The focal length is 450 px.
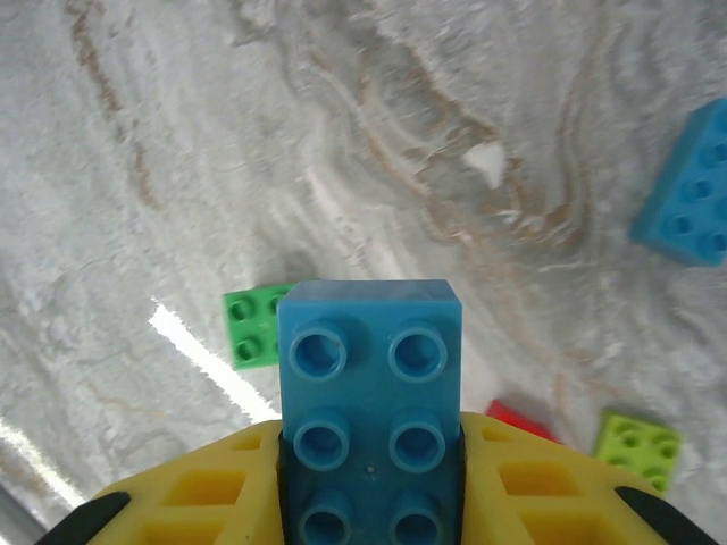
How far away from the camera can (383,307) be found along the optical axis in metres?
0.076

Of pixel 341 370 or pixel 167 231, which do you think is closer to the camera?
pixel 341 370

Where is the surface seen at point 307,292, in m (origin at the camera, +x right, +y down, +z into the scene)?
(-0.011, 0.004, 0.085)

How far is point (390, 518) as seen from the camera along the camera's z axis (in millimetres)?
79

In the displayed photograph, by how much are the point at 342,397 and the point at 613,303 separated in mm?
173

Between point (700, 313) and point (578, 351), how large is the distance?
57 millimetres

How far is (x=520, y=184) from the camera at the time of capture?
20.6 centimetres

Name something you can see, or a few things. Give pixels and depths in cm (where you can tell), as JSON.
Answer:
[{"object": "yellow-green brick", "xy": [640, 446], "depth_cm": 19.5}, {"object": "red brick", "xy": [517, 417]}, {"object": "blue brick", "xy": [368, 397], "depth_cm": 7.8}, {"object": "green brick", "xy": [252, 326], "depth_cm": 18.2}]

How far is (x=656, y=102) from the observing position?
0.655 feet

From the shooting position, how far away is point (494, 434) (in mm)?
81

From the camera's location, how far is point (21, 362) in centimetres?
23.0

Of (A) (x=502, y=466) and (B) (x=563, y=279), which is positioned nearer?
(A) (x=502, y=466)

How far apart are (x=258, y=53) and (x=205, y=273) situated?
0.110 metres

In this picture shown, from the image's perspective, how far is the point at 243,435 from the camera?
82 millimetres

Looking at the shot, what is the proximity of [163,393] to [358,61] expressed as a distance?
0.625 ft

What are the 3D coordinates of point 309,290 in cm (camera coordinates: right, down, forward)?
(-1.1, 0.3, 8.6)

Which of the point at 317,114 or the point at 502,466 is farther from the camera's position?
the point at 317,114

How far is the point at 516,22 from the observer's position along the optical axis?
204mm
